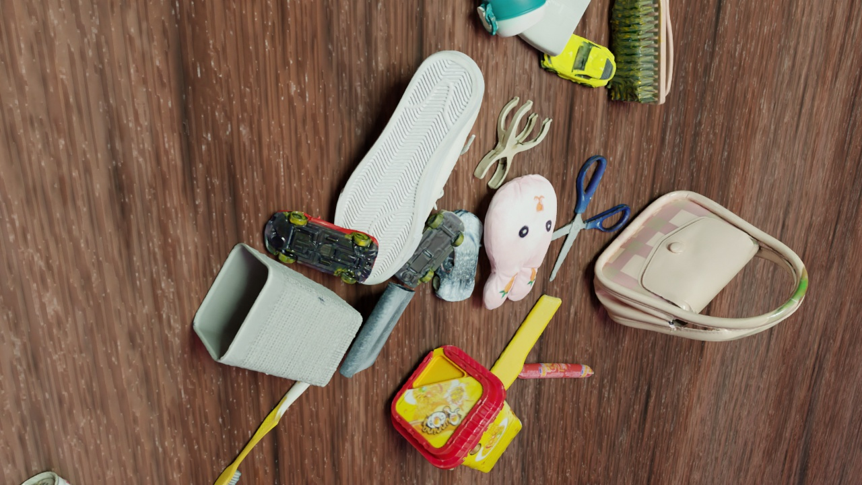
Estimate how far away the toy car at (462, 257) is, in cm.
69.1
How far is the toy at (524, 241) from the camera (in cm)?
71.4
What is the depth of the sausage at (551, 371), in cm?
83.8
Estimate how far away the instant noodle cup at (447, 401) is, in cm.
71.2
